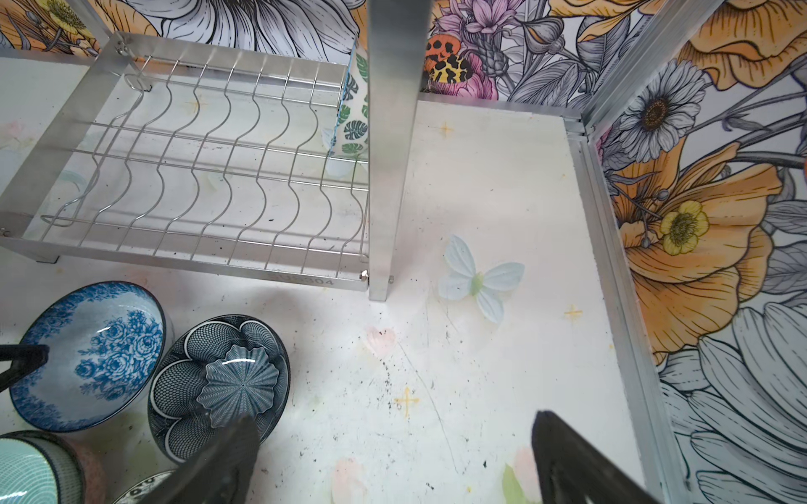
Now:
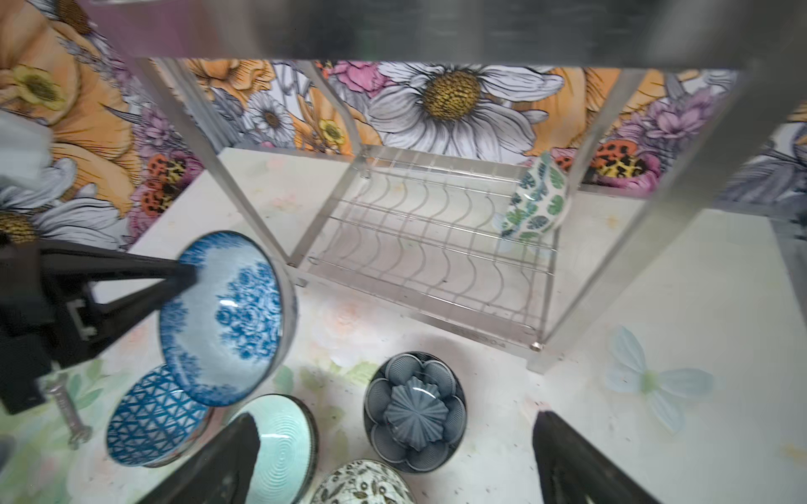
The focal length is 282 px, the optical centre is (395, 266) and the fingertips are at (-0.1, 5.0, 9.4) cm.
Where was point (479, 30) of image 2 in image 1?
out of view
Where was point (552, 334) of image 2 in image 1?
[369, 256]
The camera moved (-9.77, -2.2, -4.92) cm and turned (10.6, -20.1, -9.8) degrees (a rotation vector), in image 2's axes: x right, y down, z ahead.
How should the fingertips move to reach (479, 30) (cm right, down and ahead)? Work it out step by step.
Match in image 1: out of view, so can't triangulate
Estimated depth ≈ 11.5 cm
Right of the camera ≈ 3.4 cm
Down from the camera ≈ -9.0 cm
From the fingertips = (right, down, depth) - fingertips = (3.4, -9.0, 11.5) - (-0.1, 5.0, 9.4) = (3.5, -14.0, 2.1) cm
Is that point where the fingertips would close? no
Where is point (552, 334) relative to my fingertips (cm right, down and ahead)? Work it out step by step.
Match in image 1: (369, 256)
Lens distortion: small
With the camera's turn undone = (369, 256) rotated by (-10.6, 20.1, 9.8) degrees = (467, 314)
Parallax in x = 467 - 552 = -85 px
Pixels from centre = 467 - 395 = 72 px
Depth = (focal length × move right - pixels from centre × move ahead) / parallax = (282 × (-9.77) - 72 × (-4.92)) / (-85) = (-2755.14 - (-354.24)) / (-85) = -2400.9 / (-85) = 28.2 cm
Right of the camera ≈ 15.7 cm
Down from the camera ≈ 6.3 cm
From the fingertips = (right, down, depth) - fingertips = (15.7, 6.3, 28.2) - (-0.1, 5.0, 9.4) = (15.8, 1.3, 18.8) cm
Is that point where the fingertips would close? no
